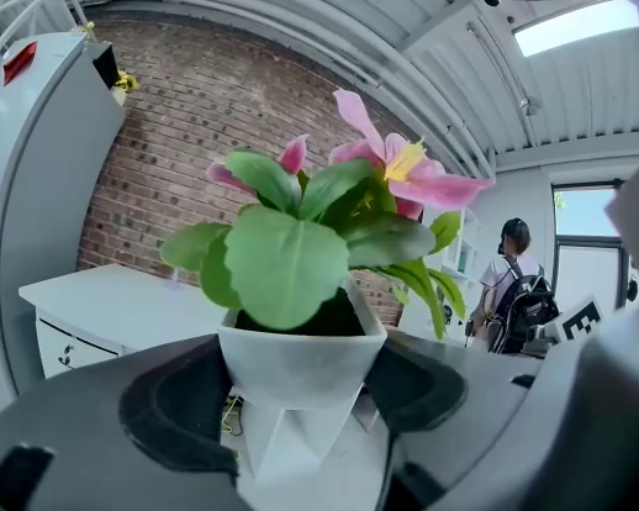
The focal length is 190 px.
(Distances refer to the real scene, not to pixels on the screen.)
straight-line distance pixel 163,174 to pixel 196,251: 108.5 centimeters
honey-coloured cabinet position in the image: not in view
white pot (x, y): 300,356
